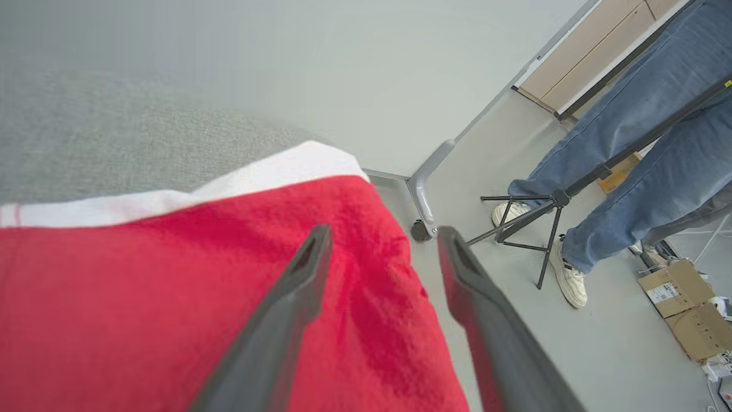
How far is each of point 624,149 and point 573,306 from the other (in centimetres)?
69.2

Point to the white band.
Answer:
(276, 173)

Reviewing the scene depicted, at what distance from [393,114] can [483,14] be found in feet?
0.809

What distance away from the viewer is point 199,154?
0.204m

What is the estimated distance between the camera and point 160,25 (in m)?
0.404

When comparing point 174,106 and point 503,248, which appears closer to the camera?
point 174,106

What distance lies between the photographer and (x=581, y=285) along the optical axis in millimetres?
1175

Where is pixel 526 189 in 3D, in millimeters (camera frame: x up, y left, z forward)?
(62, -600, 1103)

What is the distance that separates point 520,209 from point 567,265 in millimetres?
378

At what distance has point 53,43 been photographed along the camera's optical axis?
1.242 feet

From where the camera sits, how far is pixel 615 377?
1.008 m

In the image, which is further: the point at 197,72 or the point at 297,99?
the point at 297,99

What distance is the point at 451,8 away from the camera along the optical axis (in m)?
0.509

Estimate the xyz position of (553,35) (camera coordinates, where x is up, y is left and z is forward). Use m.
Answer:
(0.353, -0.389, 0.604)

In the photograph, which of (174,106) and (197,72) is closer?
(174,106)

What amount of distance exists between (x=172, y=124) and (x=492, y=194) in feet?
4.328

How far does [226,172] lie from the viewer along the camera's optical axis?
8.09 inches

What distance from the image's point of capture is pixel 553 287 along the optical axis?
1.187 meters
